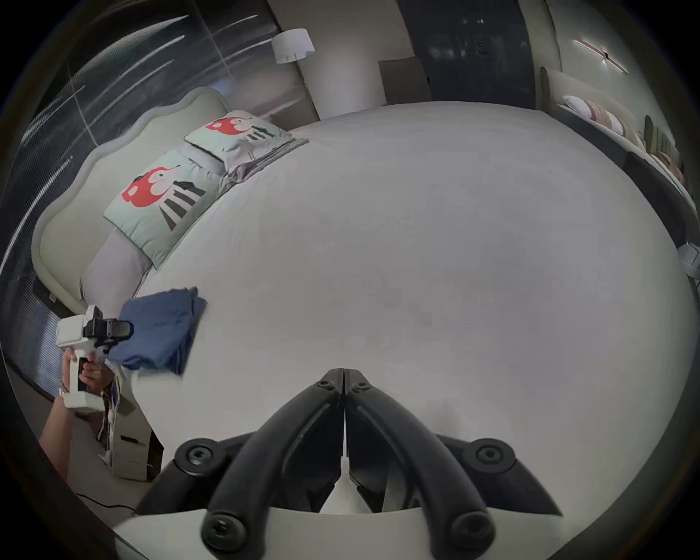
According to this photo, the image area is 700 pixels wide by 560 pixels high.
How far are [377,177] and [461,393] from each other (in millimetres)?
343

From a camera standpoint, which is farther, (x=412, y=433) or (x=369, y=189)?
(x=369, y=189)

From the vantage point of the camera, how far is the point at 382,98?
1.776 m

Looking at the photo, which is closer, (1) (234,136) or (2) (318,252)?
(2) (318,252)

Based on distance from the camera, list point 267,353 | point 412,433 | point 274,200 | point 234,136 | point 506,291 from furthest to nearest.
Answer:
point 234,136 → point 274,200 → point 267,353 → point 506,291 → point 412,433

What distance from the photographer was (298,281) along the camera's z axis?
24.5 centimetres

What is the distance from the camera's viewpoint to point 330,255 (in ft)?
0.836

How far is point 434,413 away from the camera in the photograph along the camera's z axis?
0.126 metres

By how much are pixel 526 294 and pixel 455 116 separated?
0.724 metres

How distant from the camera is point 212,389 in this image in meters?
0.191

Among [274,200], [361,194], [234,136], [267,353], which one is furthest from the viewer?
[234,136]

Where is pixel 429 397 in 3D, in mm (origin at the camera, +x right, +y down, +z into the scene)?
(60, 88, 134)

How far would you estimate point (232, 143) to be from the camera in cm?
66.1

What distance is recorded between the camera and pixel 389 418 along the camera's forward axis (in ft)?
0.214

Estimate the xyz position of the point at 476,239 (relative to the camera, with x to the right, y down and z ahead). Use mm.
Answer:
(142, -47, 203)

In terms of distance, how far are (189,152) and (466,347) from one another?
1.225 metres

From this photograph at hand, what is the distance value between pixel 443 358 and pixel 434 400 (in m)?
0.035

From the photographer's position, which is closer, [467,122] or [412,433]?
[412,433]

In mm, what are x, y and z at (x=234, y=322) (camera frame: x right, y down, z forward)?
(-149, 53, 240)

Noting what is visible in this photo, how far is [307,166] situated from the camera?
0.487 meters

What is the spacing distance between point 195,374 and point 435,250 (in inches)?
13.34

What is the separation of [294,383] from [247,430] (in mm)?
74

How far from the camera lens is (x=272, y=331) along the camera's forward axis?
0.214m
